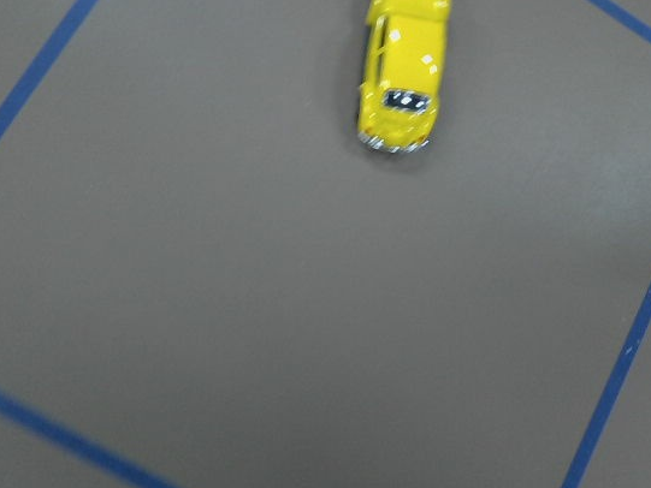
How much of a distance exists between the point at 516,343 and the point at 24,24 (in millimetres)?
346

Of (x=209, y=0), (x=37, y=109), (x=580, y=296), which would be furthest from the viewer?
(x=580, y=296)

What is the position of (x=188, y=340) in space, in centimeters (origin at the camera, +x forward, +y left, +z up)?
(31.8, 7.8, -5.5)

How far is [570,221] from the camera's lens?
360 millimetres

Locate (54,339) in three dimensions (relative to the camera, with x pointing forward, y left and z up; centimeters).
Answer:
(30.6, 14.9, -5.2)

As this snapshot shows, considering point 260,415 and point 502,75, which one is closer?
point 260,415

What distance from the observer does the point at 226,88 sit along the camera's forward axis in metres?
0.330

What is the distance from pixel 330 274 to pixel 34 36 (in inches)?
8.58

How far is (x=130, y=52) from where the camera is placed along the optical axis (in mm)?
323

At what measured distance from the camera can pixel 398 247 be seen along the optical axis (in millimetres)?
340

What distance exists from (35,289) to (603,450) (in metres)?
0.352

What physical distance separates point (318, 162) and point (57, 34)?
167 millimetres

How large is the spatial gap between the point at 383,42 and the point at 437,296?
154 mm

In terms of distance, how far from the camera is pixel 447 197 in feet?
1.139

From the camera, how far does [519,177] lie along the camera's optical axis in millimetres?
356

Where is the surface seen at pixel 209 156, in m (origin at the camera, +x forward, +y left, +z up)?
(0.326, 0.068, 0.051)

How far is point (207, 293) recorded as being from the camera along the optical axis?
0.321 m

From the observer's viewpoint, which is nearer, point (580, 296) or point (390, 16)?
point (390, 16)

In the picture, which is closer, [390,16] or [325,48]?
[390,16]

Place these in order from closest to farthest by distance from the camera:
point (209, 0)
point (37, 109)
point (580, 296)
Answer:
point (37, 109) < point (209, 0) < point (580, 296)

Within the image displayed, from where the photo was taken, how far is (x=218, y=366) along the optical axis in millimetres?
319

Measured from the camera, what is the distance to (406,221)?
0.342 meters

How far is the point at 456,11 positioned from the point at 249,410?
0.279 metres
